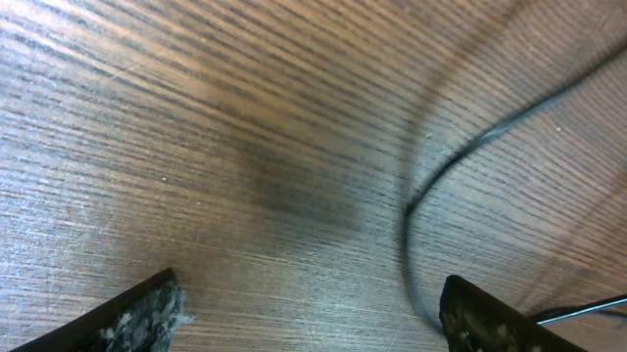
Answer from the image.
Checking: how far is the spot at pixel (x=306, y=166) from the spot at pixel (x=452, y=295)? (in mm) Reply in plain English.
The straight-line distance between the spot at pixel (x=306, y=166) and the spot at pixel (x=452, y=295) is 56 millimetres.
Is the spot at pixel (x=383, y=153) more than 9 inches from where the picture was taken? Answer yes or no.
no
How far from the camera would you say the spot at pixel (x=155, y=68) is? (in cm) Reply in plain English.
From the lens, the spot at pixel (x=155, y=68) is about 7.6 centimetres away.
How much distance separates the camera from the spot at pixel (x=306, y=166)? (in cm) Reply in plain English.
The spot at pixel (x=306, y=166) appears at a camera distance of 9.7 centimetres.
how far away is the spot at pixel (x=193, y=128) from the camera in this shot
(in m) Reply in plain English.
Seen from the camera, the spot at pixel (x=193, y=128) lies at a depth of 0.084 metres.
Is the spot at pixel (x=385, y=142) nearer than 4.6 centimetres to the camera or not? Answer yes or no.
no
